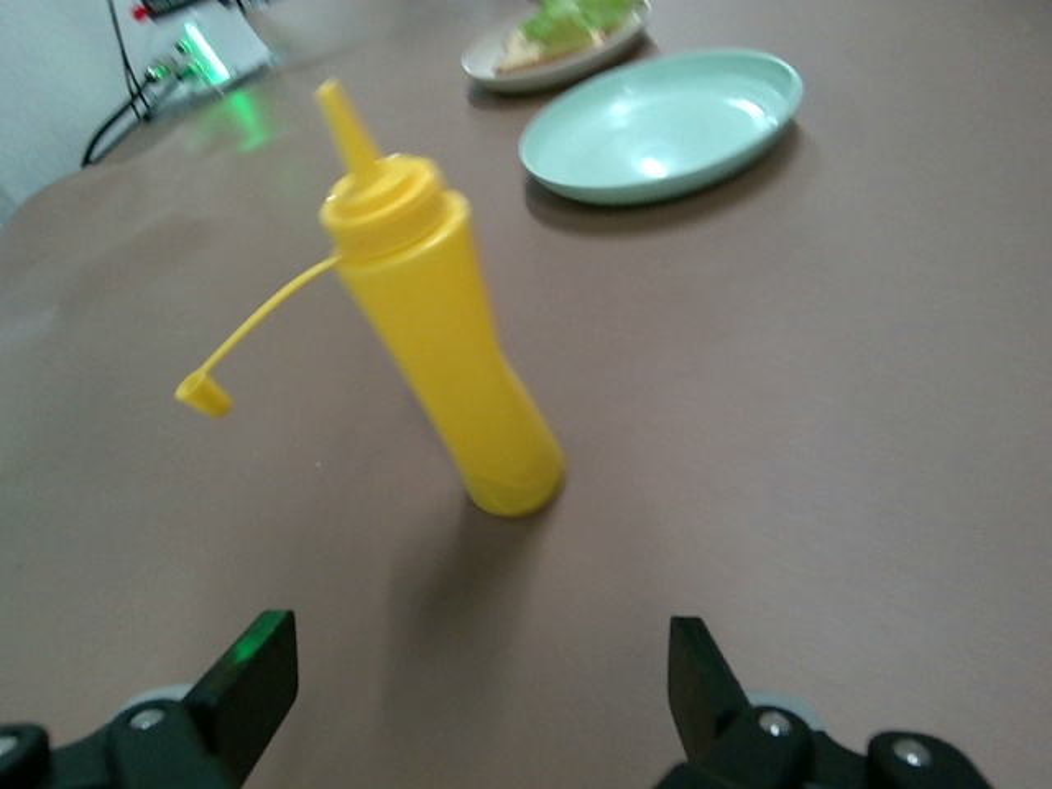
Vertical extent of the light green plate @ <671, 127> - 27 mm
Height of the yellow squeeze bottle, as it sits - 162 mm
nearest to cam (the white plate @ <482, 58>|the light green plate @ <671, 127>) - The light green plate
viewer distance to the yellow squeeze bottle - 191 mm
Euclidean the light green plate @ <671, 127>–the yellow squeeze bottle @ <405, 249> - 352 mm
